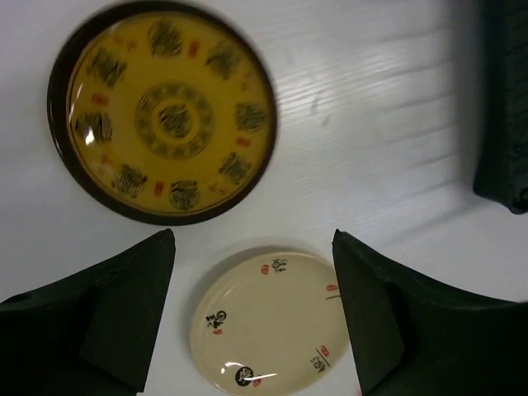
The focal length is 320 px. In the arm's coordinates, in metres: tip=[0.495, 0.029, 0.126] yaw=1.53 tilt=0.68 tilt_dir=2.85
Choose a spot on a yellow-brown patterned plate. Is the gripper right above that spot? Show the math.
Yellow-brown patterned plate: pixel (162, 110)
Spot straight below the gripper: (230, 194)
Offset right in the image ≈ -0.047 m
Offset up in the image ≈ 0.062 m
Image right, in the arm's axes = (cos(yaw), sin(yaw)) = (cos(1.53), sin(1.53)) = (0.041, 0.999)
Image up, in the arm's axes = (-sin(yaw), cos(yaw)) = (-0.999, 0.041)
Move = offset right × image right + offset up × image up = -0.047 × (0.041, 0.999) + 0.062 × (-0.999, 0.041) = (-0.064, -0.044) m
New position = tip + move = (0.495, 0.029) + (-0.064, -0.044) = (0.431, -0.015) m
Distance to move = √((-0.064)² + (-0.044)²) = 0.078 m
Lined up (within 0.02 m)? 0.078 ≥ 0.02, so no
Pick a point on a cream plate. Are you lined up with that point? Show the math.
Cream plate: pixel (268, 332)
Spot straight below the gripper: (230, 194)
Offset right in the image ≈ 0.033 m
Offset up in the image ≈ -0.137 m
Image right, in the arm's axes = (cos(yaw), sin(yaw)) = (cos(1.53), sin(1.53)) = (0.041, 0.999)
Image up, in the arm's axes = (-sin(yaw), cos(yaw)) = (-0.999, 0.041)
Move = offset right × image right + offset up × image up = 0.033 × (0.041, 0.999) + (-0.137) × (-0.999, 0.041) = (0.138, 0.027) m
New position = tip + move = (0.495, 0.029) + (0.138, 0.027) = (0.633, 0.056) m
Distance to move = √(0.138² + 0.027²) = 0.141 m
Lined up (within 0.02 m)? 0.141 ≥ 0.02, so no
